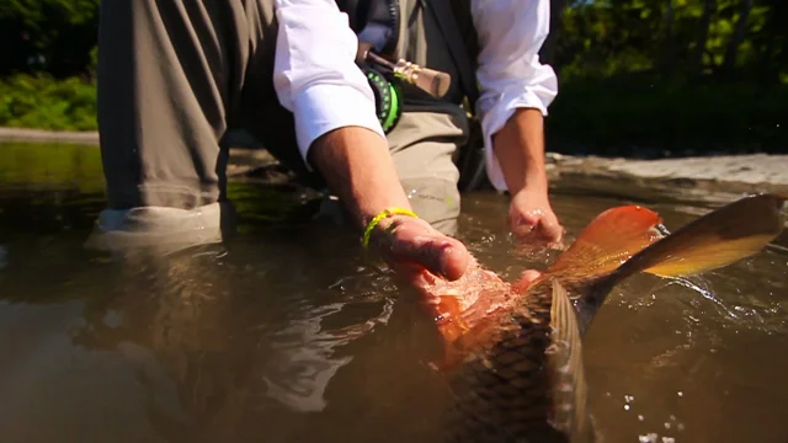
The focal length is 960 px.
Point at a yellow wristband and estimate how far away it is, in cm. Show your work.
Location: (382, 217)
Edge pixels: (365, 233), (404, 208)
Apparent size = sqrt((404 - 365)^2 + (233 - 208)^2) = 46 px
True size ≈ 6.0 cm
Distance = focal length * true size / apparent size = 960 * 6.0 / 46 = 125.2 cm
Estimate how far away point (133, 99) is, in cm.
141.2
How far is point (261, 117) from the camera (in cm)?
173.3
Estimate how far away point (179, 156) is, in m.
1.46
